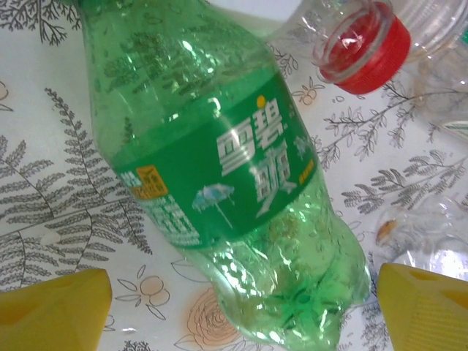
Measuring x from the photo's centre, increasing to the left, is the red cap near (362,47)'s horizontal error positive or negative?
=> negative
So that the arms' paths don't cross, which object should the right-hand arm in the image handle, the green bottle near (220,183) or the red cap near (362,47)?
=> the red cap
